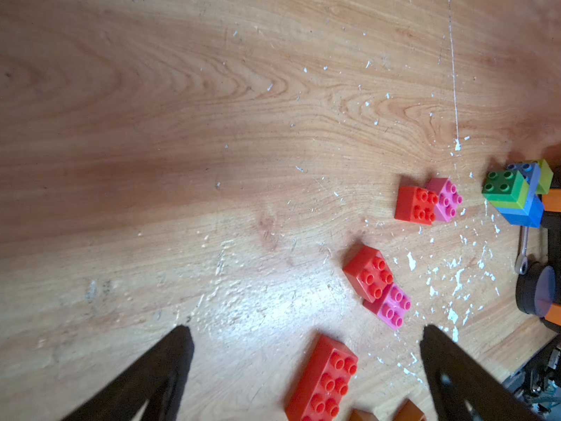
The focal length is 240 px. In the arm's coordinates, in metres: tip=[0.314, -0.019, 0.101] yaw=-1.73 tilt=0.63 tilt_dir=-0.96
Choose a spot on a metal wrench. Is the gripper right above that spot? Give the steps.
Metal wrench: at (522, 260)
Where the gripper would land: (249, 275)
Error right in the image ≈ 0.413 m
Error up in the image ≈ -0.042 m (measured in the arm's xy plane; from this camera angle, the point appears above the landing spot)
Image right, in the arm's axes = (cos(yaw), sin(yaw)) = (cos(-1.73), sin(-1.73)) = (-0.159, -0.987)
Image up, in the arm's axes = (-sin(yaw), cos(yaw)) = (0.987, -0.159)
Move = error right · image right + error up · image up = 0.413 · (-0.159, -0.987) + (-0.042) · (0.987, -0.159) = (-0.107, -0.401) m
Goal = tip + move = (0.314, -0.019) + (-0.107, -0.401) = (0.207, -0.420) m
Length of the move = √((-0.107)² + (-0.401)²) = 0.415 m
Lined up (within 0.02 m)? 0.415 ≥ 0.02, so no
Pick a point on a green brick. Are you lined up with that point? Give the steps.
Green brick: at (505, 186)
Where the gripper would land: (249, 275)
Error right in the image ≈ 0.313 m
Error up in the image ≈ 0.061 m
Image right, in the arm's axes = (cos(yaw), sin(yaw)) = (cos(-1.73), sin(-1.73)) = (-0.159, -0.987)
Image up, in the arm's axes = (-sin(yaw), cos(yaw)) = (0.987, -0.159)
Move = error right · image right + error up · image up = 0.313 · (-0.159, -0.987) + 0.061 · (0.987, -0.159) = (0.010, -0.319) m
Goal = tip + move = (0.314, -0.019) + (0.010, -0.319) = (0.324, -0.338) m
Length of the move = √(0.010² + (-0.319)²) = 0.319 m
Lined up (within 0.02 m)? 0.319 ≥ 0.02, so no
